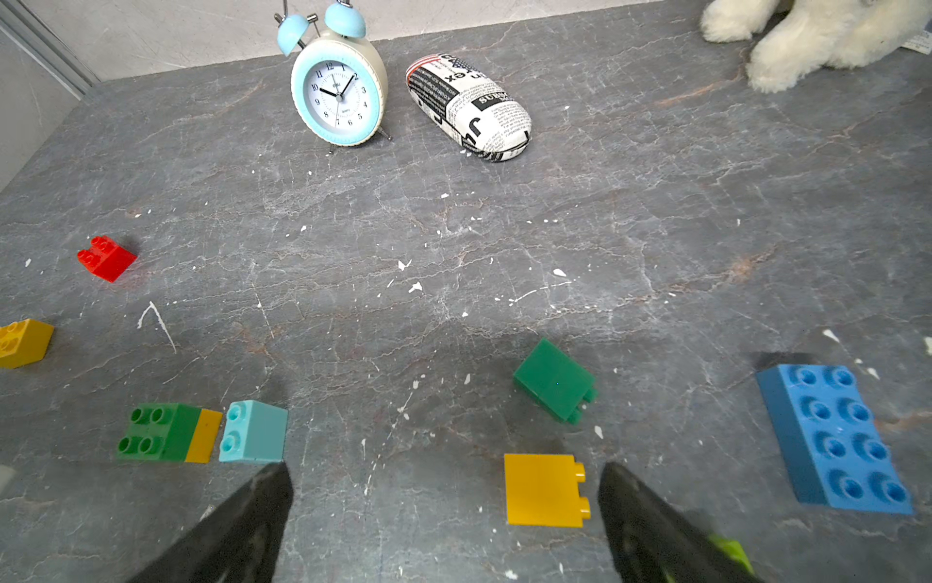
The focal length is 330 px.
gripper tip distance to the dark green brick located at (x=551, y=378): 12.3 cm.
